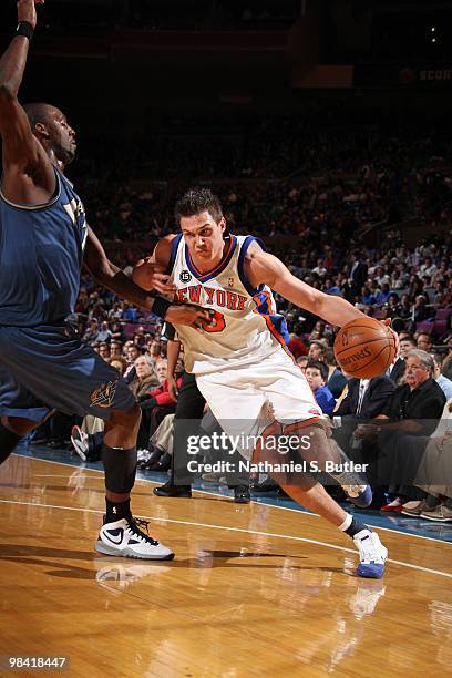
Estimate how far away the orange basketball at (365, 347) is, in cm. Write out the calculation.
Opposite edges: (333, 347), (398, 347)
Real span ≈ 30.7 cm
Apparent span = 398 - 333 = 65 px
Focal length ≈ 790 px
Distance = focal length × real span / apparent span = 790 × 30.7 / 65 = 373.1 cm
